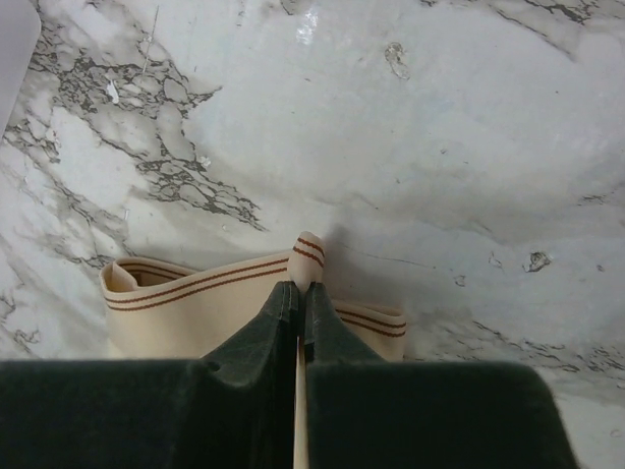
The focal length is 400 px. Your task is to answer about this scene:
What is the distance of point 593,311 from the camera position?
0.125 m

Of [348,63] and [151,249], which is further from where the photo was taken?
[151,249]

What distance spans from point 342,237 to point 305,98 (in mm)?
53

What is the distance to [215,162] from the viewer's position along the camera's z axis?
0.552 feet

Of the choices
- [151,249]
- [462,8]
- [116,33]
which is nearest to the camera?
[462,8]

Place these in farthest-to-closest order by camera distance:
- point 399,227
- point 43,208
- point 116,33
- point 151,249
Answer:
point 43,208, point 151,249, point 116,33, point 399,227

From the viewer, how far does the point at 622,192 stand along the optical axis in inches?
4.44

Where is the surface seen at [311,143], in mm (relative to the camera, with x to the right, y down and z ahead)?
(0, -33, 148)

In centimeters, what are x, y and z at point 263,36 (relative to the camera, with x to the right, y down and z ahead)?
(-1.8, -7.1, 14.3)

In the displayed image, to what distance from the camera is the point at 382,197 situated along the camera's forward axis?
0.469 feet

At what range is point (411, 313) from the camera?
6.00 inches

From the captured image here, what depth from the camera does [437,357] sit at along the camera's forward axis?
6.05 inches

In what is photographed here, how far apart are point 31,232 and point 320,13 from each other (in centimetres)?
21.4

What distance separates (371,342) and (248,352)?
8.3 cm

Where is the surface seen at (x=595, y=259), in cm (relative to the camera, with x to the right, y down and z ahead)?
(8.8, 0.8, 12.1)

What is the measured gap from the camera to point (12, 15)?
182 mm

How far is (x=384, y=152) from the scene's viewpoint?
13.8 cm

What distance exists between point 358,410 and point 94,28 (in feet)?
0.659

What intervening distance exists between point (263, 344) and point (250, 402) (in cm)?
4.1

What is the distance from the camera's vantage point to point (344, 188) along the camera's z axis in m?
0.148

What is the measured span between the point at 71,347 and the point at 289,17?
0.802 ft

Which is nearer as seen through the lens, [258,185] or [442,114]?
[442,114]
